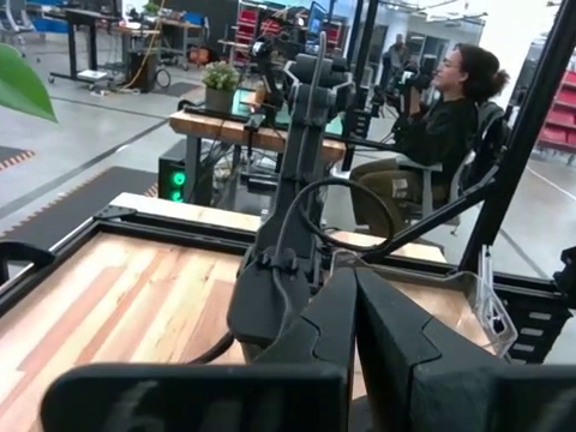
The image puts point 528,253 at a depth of 2.90 metres.
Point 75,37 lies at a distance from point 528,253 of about 6.22 metres.
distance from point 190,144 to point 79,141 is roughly 2.46 metres
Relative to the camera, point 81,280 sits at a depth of 0.64 metres.
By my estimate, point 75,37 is 5.65 metres from the camera.
